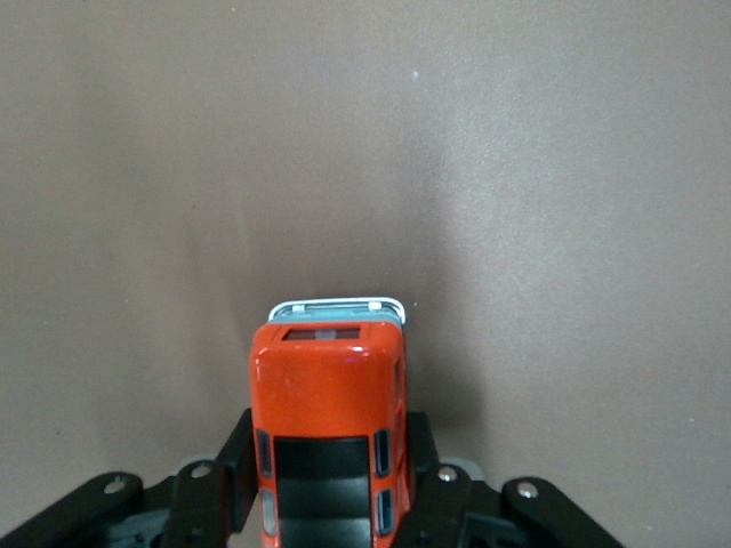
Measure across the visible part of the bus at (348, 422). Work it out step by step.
True span ≈ 4.5 cm
Endpoints: (253, 424), (404, 422)
Span in pixels = √((404 − 253)² + (424 − 422)²) = 151 px
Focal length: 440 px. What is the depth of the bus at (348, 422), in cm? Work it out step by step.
Depth = focal length × true span / span in pixels = 440 × 4.5 / 151 = 13.1 cm
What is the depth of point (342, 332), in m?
0.132
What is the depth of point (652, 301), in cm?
16.5
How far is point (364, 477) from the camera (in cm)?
12.7
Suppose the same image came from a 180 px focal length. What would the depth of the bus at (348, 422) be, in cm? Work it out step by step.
Depth = focal length × true span / span in pixels = 180 × 4.5 / 151 = 5.4 cm
